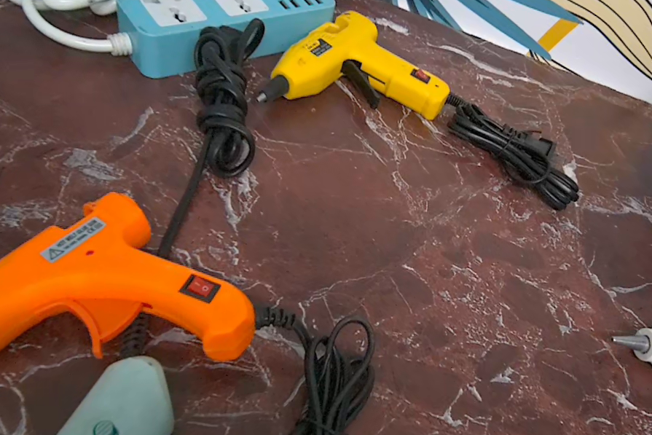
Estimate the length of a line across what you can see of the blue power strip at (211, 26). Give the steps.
True span ≈ 15.4 cm
Opposite edges: (129, 36), (334, 12)
Span in pixels = √((334 − 129)² + (36 − 12)²) = 206 px
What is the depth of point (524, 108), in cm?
45.0
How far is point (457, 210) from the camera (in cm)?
34.8
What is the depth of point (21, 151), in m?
0.273
